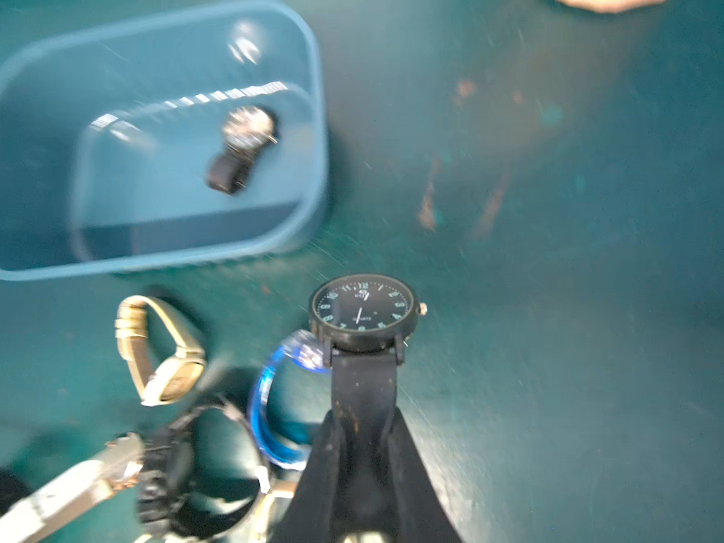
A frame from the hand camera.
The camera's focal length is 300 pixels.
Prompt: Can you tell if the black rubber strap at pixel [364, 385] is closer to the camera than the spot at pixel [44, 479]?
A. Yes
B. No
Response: A

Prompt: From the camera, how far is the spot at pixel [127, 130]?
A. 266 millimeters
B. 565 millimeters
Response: A

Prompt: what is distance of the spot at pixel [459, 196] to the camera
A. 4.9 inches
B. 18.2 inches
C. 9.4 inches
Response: C

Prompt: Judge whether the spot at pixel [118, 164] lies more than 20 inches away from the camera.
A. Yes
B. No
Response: B

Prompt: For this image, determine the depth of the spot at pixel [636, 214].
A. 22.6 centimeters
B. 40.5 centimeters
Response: A

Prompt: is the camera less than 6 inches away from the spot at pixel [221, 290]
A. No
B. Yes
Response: A

